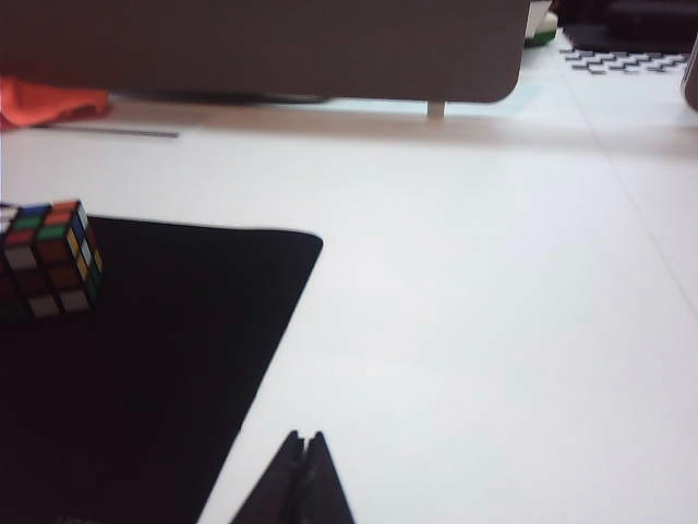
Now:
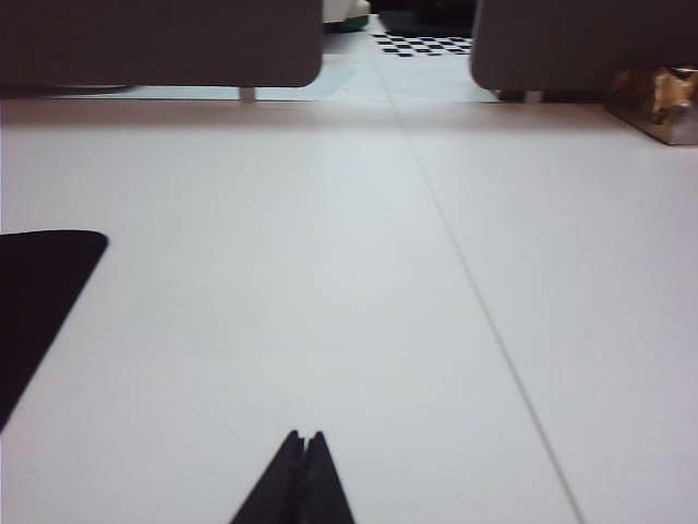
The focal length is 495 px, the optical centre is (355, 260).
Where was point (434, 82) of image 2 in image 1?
[634, 102]
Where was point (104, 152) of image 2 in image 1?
[310, 159]
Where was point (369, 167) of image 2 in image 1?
[569, 191]
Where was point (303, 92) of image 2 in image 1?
[493, 108]
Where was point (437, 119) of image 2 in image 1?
[643, 143]
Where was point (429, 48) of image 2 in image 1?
[624, 65]
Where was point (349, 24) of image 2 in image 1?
[536, 39]
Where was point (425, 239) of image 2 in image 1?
[644, 276]
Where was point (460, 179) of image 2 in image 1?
[678, 212]
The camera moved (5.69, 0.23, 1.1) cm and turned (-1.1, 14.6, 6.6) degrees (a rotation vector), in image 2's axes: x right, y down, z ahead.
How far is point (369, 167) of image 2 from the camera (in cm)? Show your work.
Match in image 1: (569, 191)
Lens distortion: small
With the camera's turn undone = (569, 191) rotated by (1.1, -14.6, -6.6) degrees = (423, 171)
Shift in x = 423 - 369 = 54 px
Pixels from centre = 423 - 355 = 68 px
Depth = (focal length * move right - pixels from centre * move ahead) / shift = (495 * 5.69 - 68 * 1.1) / 54 = (2816.55 - 74.8) / 54 = 2741.75 / 54 = 50.8 cm
